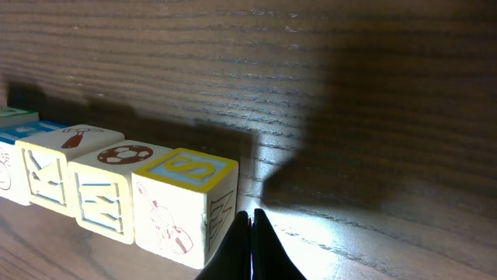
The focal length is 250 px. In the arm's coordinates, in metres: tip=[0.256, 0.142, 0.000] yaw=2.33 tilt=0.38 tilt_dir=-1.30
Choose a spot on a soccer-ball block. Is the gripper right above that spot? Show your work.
Soccer-ball block: pixel (101, 170)
Going straight down, the gripper lands at: (256, 213)
Offset right in the picture ~ -0.049 m
Offset up in the picture ~ 0.023 m
Picture right, in the arm's axes = (cos(yaw), sin(yaw)) = (cos(2.33), sin(2.33)) = (-0.688, 0.725)
Picture up, in the arm's axes = (-sin(yaw), cos(yaw)) = (-0.725, -0.688)
Move = offset right * picture right + offset up * picture up = -0.049 * (-0.688, 0.725) + 0.023 * (-0.725, -0.688) = (0.017, -0.051) m
Target = tip + move = (0.256, 0.142) + (0.017, -0.051) = (0.273, 0.091) m
Length of the move = sqrt(0.017**2 + (-0.051)**2) = 0.054 m
Lined up (within 0.02 m)? 0.054 >= 0.02, so no
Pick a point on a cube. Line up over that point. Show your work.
Cube: pixel (185, 183)
Going straight down, the gripper lands at: (256, 213)
Offset right in the picture ~ -0.015 m
Offset up in the picture ~ 0.023 m
Picture right, in the arm's axes = (cos(yaw), sin(yaw)) = (cos(2.33), sin(2.33)) = (-0.688, 0.725)
Picture up, in the arm's axes = (-sin(yaw), cos(yaw)) = (-0.725, -0.688)
Move = offset right * picture right + offset up * picture up = -0.015 * (-0.688, 0.725) + 0.023 * (-0.725, -0.688) = (-0.006, -0.027) m
Target = tip + move = (0.256, 0.142) + (-0.006, -0.027) = (0.250, 0.115) m
Length of the move = sqrt((-0.006)**2 + (-0.027)**2) = 0.028 m
Lined up before moving (within 0.02 m)? 0.028 >= 0.02, so no
